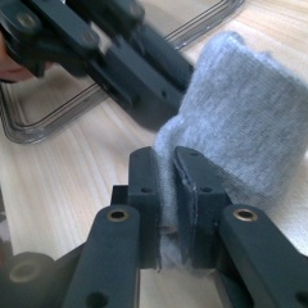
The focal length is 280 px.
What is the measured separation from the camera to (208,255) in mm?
74

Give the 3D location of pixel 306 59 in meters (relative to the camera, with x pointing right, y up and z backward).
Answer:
(0.080, 0.050, -0.151)

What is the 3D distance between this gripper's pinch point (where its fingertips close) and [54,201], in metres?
0.071

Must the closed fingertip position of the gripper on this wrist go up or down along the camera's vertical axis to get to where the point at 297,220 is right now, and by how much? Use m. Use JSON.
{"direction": "down", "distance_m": 0.019}

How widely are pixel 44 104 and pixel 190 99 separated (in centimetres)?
14.6

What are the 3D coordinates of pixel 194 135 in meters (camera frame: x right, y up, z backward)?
(0.013, 0.006, -0.090)

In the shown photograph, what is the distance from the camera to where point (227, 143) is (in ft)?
0.279

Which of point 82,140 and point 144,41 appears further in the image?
point 82,140

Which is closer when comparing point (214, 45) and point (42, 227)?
point (214, 45)

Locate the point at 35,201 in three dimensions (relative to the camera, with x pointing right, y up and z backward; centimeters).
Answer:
(-6.7, -2.7, -15.4)

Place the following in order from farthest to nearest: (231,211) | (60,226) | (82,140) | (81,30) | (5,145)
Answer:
(5,145), (82,140), (60,226), (81,30), (231,211)

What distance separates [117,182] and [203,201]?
0.265 ft

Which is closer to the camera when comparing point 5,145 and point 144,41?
point 144,41

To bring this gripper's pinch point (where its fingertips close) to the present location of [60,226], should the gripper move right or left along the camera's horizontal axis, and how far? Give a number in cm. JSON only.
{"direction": "left", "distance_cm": 5.0}

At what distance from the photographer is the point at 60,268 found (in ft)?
0.185

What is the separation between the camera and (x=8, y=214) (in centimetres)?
15.5

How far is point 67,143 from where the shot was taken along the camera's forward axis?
0.567 feet

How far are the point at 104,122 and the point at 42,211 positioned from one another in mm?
64

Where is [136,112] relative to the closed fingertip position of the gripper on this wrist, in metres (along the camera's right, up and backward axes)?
(-0.010, 0.024, -0.006)

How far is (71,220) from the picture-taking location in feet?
0.460

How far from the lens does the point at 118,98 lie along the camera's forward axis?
116 millimetres

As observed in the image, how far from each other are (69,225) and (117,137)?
0.055 metres

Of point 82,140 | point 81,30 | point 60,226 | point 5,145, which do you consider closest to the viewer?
point 81,30

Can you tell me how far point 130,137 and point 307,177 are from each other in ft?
0.292

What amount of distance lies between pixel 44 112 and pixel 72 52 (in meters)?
0.102

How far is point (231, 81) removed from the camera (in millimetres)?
82

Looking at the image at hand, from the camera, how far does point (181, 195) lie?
80 mm
